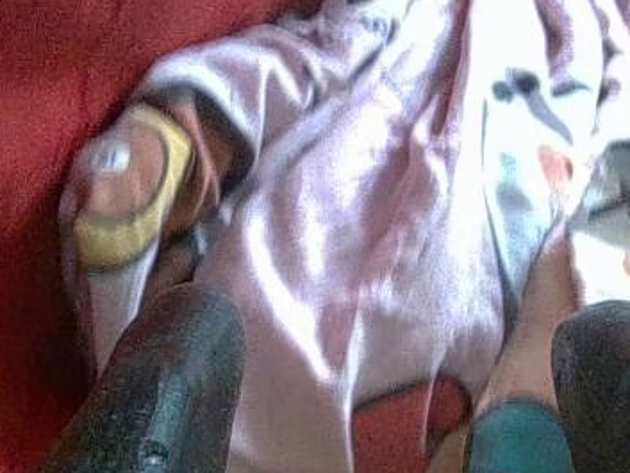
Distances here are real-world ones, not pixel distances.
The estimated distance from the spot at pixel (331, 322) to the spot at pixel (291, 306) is 1.6 centimetres.
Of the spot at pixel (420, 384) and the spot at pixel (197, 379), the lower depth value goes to the spot at pixel (197, 379).
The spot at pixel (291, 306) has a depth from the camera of 26.0 centimetres.
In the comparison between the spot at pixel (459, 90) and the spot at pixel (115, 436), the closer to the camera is the spot at pixel (115, 436).
